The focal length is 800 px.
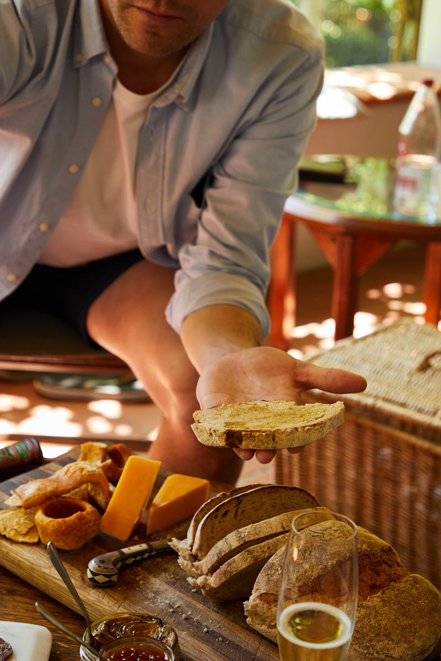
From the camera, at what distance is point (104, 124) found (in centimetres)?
164

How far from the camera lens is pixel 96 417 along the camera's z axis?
2.68m

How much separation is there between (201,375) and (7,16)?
757 mm

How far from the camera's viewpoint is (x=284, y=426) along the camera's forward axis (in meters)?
1.04

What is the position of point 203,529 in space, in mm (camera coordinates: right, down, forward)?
(-22, 259, 1039)

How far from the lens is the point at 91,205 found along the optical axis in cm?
170

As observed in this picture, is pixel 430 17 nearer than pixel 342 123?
No

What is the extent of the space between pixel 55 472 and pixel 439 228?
1.43 meters

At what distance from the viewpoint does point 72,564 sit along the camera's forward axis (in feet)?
3.56

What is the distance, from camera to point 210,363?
1315 millimetres

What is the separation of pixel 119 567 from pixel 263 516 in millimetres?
201

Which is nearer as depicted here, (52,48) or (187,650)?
(187,650)

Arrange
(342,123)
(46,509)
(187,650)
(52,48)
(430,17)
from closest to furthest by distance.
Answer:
1. (187,650)
2. (46,509)
3. (52,48)
4. (342,123)
5. (430,17)

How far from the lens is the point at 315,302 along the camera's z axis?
3.90 metres

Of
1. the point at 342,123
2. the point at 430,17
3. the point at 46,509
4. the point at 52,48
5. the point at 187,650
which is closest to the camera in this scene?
the point at 187,650

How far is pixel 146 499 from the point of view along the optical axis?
116cm

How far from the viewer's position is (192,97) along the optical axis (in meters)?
1.63

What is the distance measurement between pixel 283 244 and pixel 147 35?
1555mm

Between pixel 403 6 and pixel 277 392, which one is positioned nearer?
pixel 277 392

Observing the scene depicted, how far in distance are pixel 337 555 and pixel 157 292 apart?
1.02 m

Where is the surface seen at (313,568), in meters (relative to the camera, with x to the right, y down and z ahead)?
(0.09, 0.23, 0.77)

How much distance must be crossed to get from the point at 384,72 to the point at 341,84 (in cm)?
66

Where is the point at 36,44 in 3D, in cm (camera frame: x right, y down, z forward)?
(-35, -54, 151)
